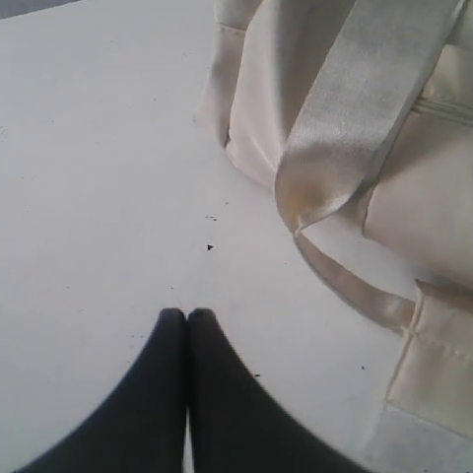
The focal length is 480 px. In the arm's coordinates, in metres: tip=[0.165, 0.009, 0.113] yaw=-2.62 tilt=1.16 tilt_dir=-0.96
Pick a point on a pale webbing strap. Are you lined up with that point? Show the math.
Pale webbing strap: at (376, 68)
Spot straight below the gripper: below the picture
Error right in the picture ≈ 0.074 m
Error up in the picture ≈ 0.107 m
Picture right, in the arm's axes = (cos(yaw), sin(yaw)) = (cos(-2.62), sin(-2.62)) = (-0.867, -0.498)
Picture up, in the arm's axes = (-sin(yaw), cos(yaw)) = (0.498, -0.867)
Move = error right × picture right + error up × picture up = 0.074 × (-0.867, -0.498) + 0.107 × (0.498, -0.867) = (-0.011, -0.130) m
Goal = tip + move = (0.165, 0.009) + (-0.011, -0.130) = (0.154, -0.121) m
Distance to move = √((-0.011)² + (-0.130)²) = 0.130 m
Lined up (within 0.02 m)? 0.130 ≥ 0.02, so no
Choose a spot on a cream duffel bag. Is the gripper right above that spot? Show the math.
Cream duffel bag: at (355, 105)
Spot straight below the gripper: below the picture
Error right in the picture ≈ 0.066 m
Error up in the picture ≈ 0.105 m
Picture right, in the arm's axes = (cos(yaw), sin(yaw)) = (cos(-2.62), sin(-2.62)) = (-0.867, -0.498)
Picture up, in the arm's axes = (-sin(yaw), cos(yaw)) = (0.498, -0.867)
Move = error right × picture right + error up × picture up = 0.066 × (-0.867, -0.498) + 0.105 × (0.498, -0.867) = (-0.005, -0.124) m
Goal = tip + move = (0.165, 0.009) + (-0.005, -0.124) = (0.160, -0.115) m
Distance to move = √((-0.005)² + (-0.124)²) = 0.124 m
Lined up (within 0.02 m)? 0.124 ≥ 0.02, so no
